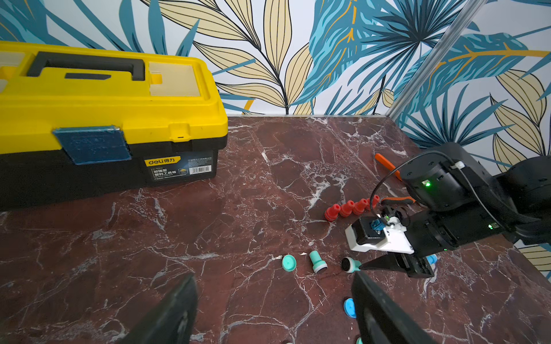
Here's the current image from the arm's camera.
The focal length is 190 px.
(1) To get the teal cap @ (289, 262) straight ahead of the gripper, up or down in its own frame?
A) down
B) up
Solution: A) down
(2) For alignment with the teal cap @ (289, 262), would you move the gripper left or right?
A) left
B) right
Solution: B) right
